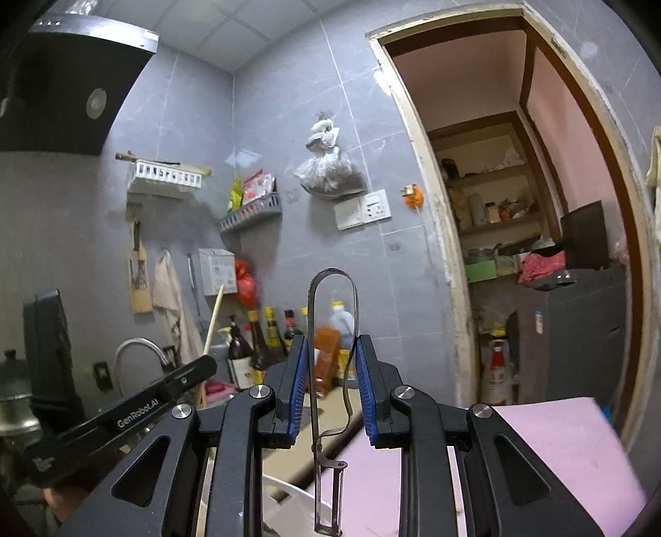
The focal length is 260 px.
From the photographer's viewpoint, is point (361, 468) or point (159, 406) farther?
point (361, 468)

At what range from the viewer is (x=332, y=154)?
0.728 m

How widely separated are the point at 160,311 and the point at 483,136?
7.706 feet

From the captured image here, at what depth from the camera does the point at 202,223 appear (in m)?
0.887

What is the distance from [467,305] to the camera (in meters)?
0.650

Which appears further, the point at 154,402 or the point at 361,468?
the point at 361,468

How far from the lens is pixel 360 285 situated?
776 mm

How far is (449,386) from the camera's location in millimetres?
641

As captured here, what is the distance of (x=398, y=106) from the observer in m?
0.694

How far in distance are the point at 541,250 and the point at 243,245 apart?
1.827 metres

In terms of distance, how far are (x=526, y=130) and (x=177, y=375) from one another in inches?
89.98

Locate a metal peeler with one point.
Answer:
(338, 496)

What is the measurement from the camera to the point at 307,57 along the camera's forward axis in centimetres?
85.9

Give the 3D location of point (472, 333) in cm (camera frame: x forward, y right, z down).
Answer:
(65.6, 41.3, 18.6)

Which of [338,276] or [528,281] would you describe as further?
[528,281]

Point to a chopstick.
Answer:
(213, 327)

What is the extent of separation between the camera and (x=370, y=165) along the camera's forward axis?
2.452ft

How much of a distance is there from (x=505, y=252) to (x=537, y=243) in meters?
0.280

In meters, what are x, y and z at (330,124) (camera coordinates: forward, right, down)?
(0.765, 0.002, -0.476)
